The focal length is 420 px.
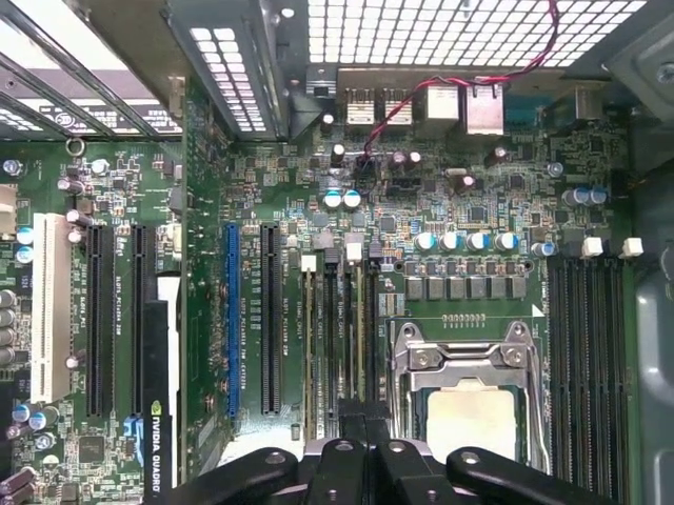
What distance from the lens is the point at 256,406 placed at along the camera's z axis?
0.20 meters

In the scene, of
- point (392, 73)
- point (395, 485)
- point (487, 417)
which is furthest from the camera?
point (487, 417)

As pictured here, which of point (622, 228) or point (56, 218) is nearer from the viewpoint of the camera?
point (56, 218)

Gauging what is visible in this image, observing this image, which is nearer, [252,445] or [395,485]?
[395,485]

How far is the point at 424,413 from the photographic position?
0.660ft

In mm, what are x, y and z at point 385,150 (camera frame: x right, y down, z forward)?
(25, -54, 209)

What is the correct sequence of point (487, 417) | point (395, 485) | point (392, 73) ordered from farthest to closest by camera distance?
point (487, 417), point (392, 73), point (395, 485)

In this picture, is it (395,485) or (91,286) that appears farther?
(91,286)

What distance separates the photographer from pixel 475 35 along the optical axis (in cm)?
15.3

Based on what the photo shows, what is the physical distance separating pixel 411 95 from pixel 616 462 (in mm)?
208

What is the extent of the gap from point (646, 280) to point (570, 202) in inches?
2.21

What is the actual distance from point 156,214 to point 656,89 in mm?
221

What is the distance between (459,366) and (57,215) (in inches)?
7.95

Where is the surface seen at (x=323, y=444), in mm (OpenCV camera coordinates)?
(-3, 53, 119)

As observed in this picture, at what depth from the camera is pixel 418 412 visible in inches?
7.93

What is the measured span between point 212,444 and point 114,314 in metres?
0.08

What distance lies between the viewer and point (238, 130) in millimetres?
193

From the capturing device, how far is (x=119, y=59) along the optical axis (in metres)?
0.13

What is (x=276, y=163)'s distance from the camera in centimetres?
20.8

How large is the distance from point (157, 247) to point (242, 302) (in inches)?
1.95

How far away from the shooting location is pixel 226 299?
18.9cm

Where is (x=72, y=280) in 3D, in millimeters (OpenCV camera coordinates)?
(-127, 10, 200)

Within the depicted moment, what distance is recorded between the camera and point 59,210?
0.20m
